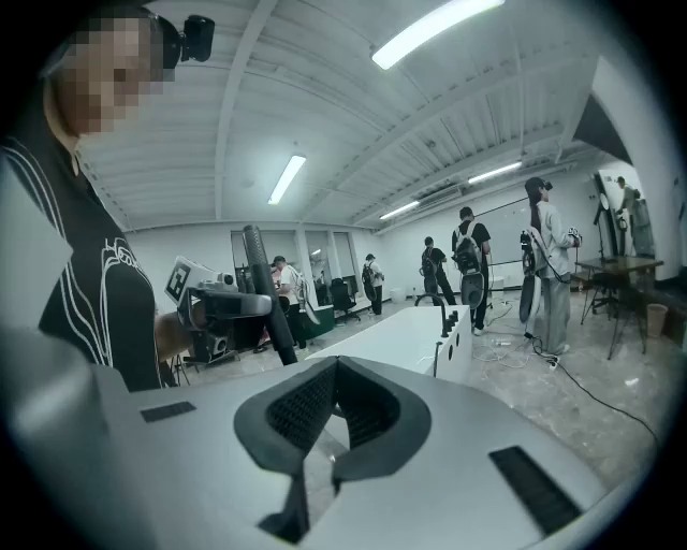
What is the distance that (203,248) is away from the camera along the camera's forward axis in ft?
8.392

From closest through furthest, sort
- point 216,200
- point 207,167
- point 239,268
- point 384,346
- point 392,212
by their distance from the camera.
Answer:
point 384,346, point 207,167, point 216,200, point 239,268, point 392,212

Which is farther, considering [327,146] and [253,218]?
[253,218]

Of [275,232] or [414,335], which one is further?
[275,232]

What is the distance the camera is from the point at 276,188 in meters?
2.063

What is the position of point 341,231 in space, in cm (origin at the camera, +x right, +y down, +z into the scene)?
(0.0, -142.5, 489.1)

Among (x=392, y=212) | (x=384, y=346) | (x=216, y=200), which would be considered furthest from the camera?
(x=392, y=212)

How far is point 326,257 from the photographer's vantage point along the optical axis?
177.86 inches

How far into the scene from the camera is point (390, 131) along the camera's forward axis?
5.399ft

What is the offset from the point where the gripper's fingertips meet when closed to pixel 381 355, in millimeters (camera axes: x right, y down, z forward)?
(243, 407, 790)

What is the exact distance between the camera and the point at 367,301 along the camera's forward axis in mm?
5059

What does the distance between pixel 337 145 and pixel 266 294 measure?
2.446 m

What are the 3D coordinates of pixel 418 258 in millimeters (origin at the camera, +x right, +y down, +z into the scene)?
(2395, -608, 4801)

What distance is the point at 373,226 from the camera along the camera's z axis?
17.287 ft

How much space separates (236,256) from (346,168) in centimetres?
271.6

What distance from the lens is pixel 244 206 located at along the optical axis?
275.9cm

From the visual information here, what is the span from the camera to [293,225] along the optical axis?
3863mm

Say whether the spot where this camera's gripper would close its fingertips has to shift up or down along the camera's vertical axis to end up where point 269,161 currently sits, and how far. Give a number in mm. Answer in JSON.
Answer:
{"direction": "up", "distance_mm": 1649}

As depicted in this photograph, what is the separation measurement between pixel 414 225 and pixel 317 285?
3.497 meters

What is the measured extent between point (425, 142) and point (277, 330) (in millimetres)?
3025

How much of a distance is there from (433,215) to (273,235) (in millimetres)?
4409

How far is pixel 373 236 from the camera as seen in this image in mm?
5657

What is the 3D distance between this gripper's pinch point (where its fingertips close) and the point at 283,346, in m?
0.114

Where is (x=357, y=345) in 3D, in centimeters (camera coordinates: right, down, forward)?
(11.7, 49.2, 112.5)

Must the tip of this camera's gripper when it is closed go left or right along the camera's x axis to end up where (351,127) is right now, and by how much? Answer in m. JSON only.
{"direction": "right", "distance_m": 0.125}

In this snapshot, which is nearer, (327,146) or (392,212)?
(327,146)

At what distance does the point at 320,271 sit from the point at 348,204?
1.861 meters
